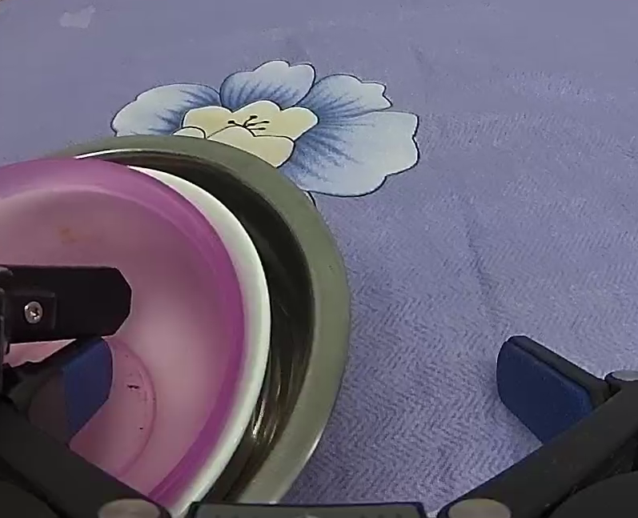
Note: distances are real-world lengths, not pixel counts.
I want to know how far the spot at pixel (273, 103) is from the spot at pixel (351, 140).
About 50 millimeters

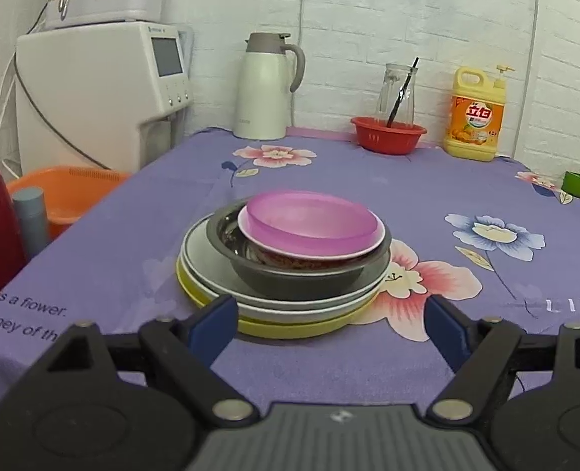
I want to know how far the spot at pixel (188, 336) is from the spot at pixel (495, 253).
About 402 millimeters

